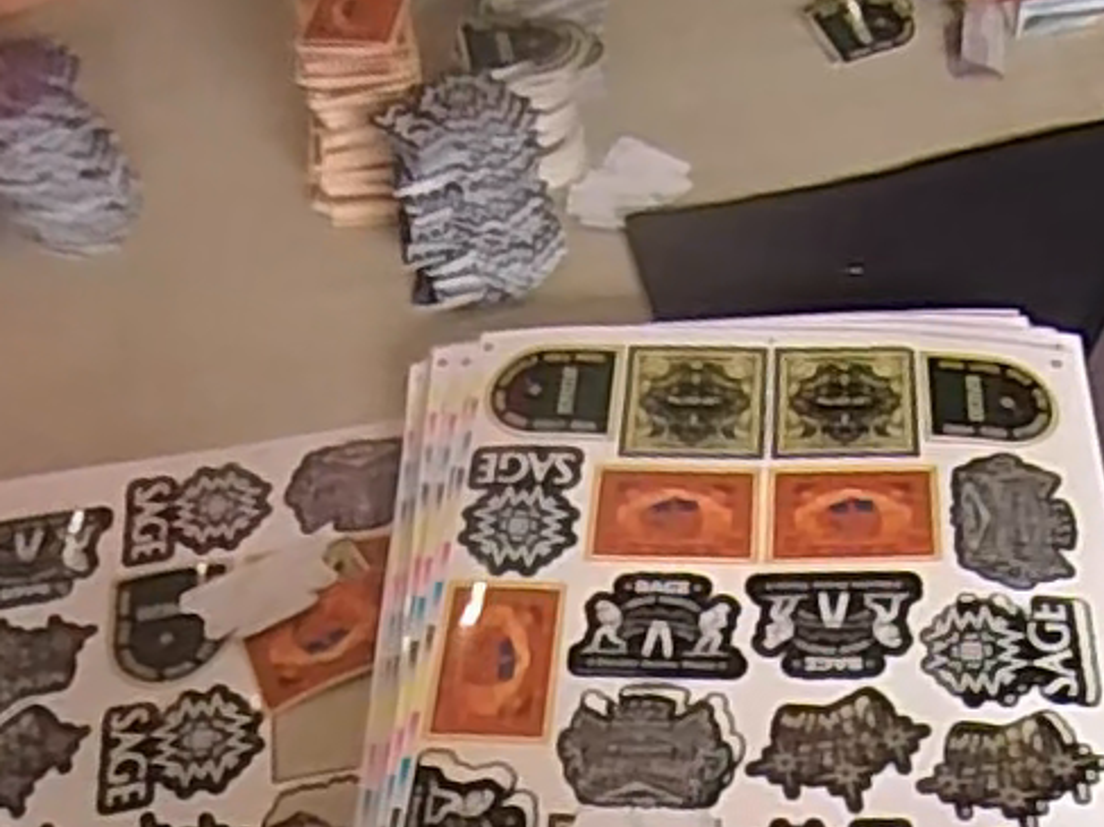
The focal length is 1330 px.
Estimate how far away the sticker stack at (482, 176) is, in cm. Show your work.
Opposite edges: (454, 74), (493, 304)
Actual span: about 13.3 cm
Apparent span = sqrt((493 - 454)^2 + (304 - 74)^2) = 233 px
Depth = focal length * actual span / apparent span = 1330 * 13.3 / 233 = 75.9 cm
